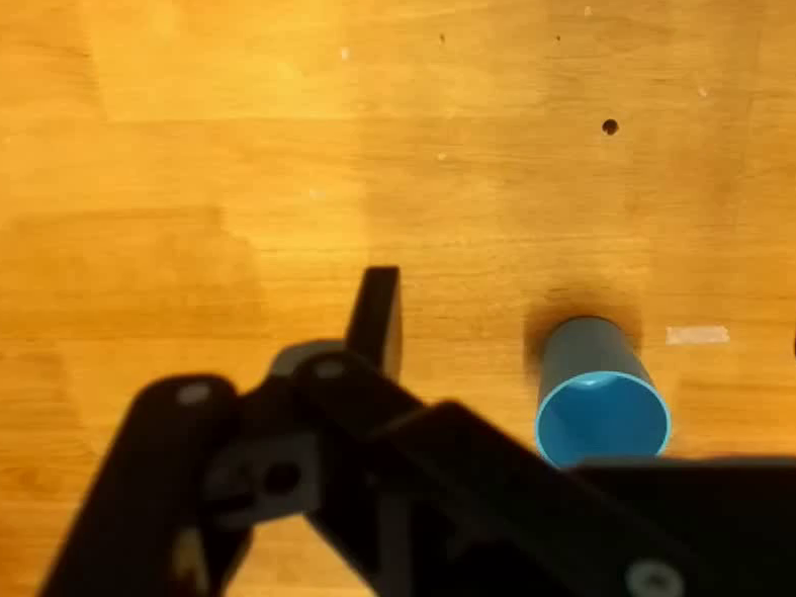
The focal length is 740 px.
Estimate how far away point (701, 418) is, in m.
0.515
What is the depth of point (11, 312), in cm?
51.5
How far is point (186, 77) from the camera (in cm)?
44.9
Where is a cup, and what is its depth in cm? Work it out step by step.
Location: (598, 419)
Edge pixels: (538, 392), (657, 392)
Apparent size = 657 − 538 = 119 px
Physical size ≈ 7.3 cm
Depth = focal length × physical size ÷ apparent size = 740 × 7.3 ÷ 119 = 45.4 cm
